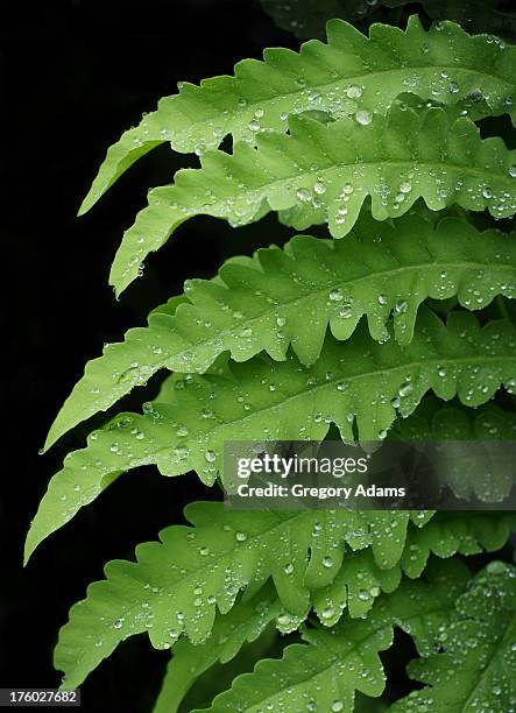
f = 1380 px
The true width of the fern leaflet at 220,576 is 0.9 inches.
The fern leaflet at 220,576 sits 11.5 inches from the camera.
